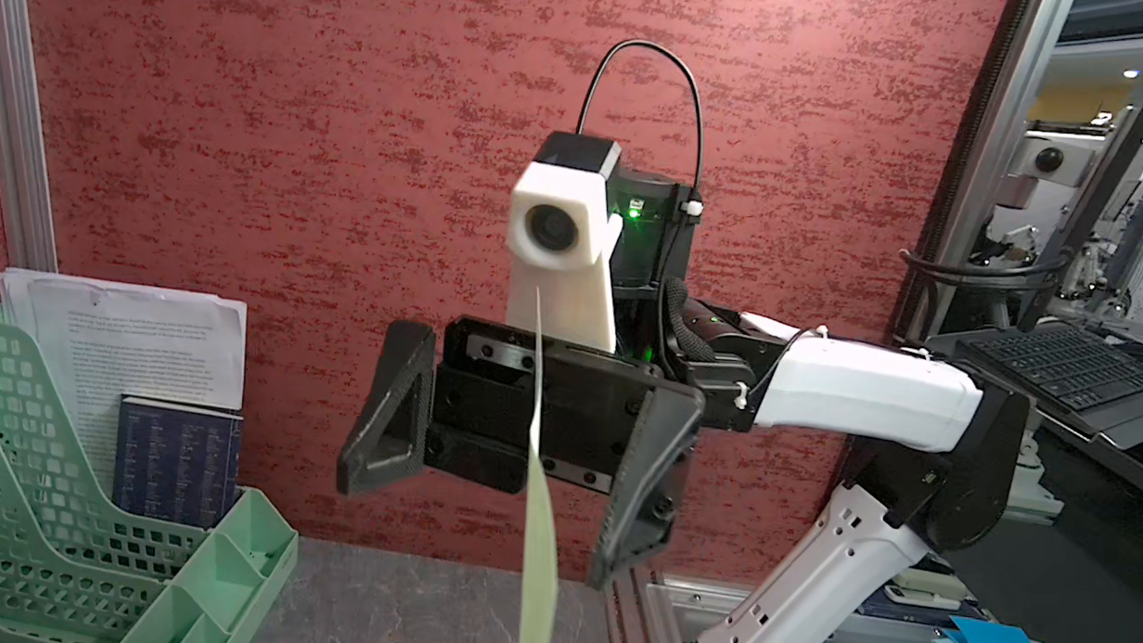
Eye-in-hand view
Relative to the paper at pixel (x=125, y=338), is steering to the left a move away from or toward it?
Toward.
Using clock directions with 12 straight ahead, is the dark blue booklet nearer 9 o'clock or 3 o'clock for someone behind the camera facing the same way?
9 o'clock.
